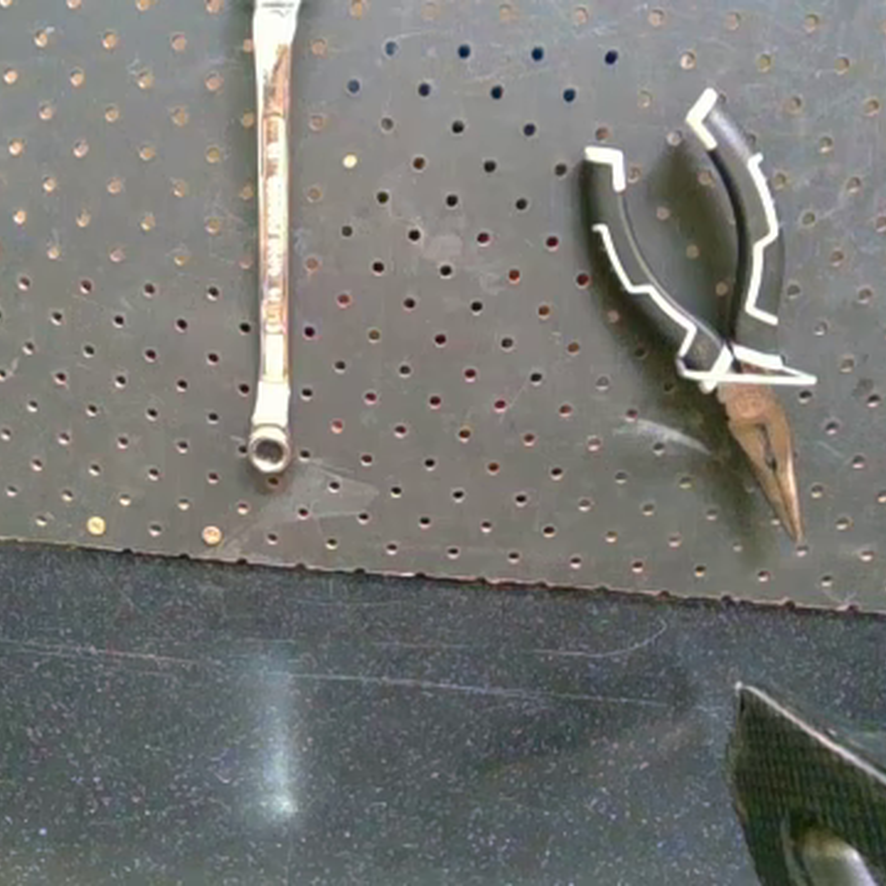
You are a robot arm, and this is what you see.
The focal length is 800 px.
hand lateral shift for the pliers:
right by 0.137 meters
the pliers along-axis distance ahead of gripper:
0.215 meters
